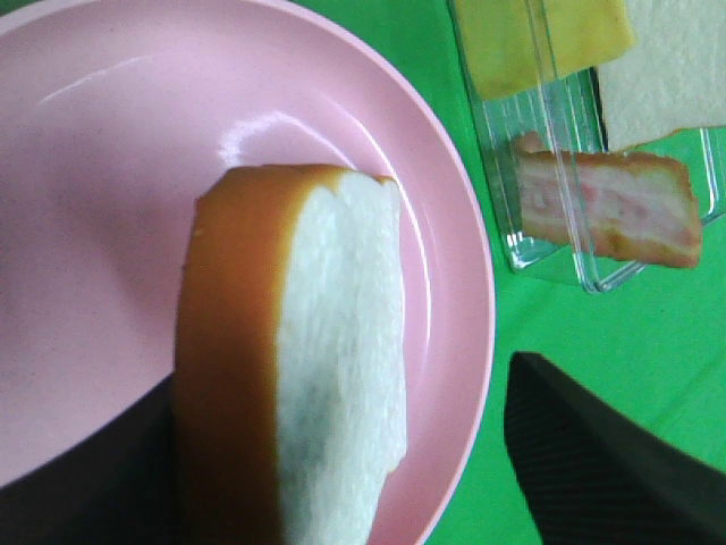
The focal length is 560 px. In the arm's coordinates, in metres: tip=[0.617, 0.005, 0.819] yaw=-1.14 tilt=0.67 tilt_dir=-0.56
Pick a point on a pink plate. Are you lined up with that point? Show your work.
Pink plate: pixel (132, 99)
Going straight down, the gripper lands at: (219, 335)
Error right in the picture: about -0.029 m
Error up in the picture: about 0.074 m
Picture right, in the arm's axes = (cos(yaw), sin(yaw)) = (cos(-1.14), sin(-1.14)) = (0.418, -0.909)
Picture up, in the arm's axes = (-sin(yaw), cos(yaw)) = (0.909, 0.418)
Move = error right * picture right + error up * picture up = -0.029 * (0.418, -0.909) + 0.074 * (0.909, 0.418) = (0.055, 0.057) m
Target = tip + move = (0.617, 0.005) + (0.055, 0.057) = (0.672, 0.062) m
Distance to move = sqrt(0.055^2 + 0.057^2) = 0.079 m
Lined up (within 0.02 m)? 0.079 >= 0.02, so no
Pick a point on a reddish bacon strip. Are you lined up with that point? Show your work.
Reddish bacon strip: pixel (641, 204)
Going straight down, the gripper lands at: (219, 335)
Error right in the picture: about 0.134 m
Error up in the picture: about 0.048 m
Picture right, in the arm's axes = (cos(yaw), sin(yaw)) = (cos(-1.14), sin(-1.14)) = (0.418, -0.909)
Picture up, in the arm's axes = (-sin(yaw), cos(yaw)) = (0.909, 0.418)
Move = error right * picture right + error up * picture up = 0.134 * (0.418, -0.909) + 0.048 * (0.909, 0.418) = (0.100, -0.102) m
Target = tip + move = (0.617, 0.005) + (0.100, -0.102) = (0.717, -0.097) m
Distance to move = sqrt(0.100^2 + (-0.102)^2) = 0.143 m
Lined up (within 0.02 m)? 0.143 >= 0.02, so no
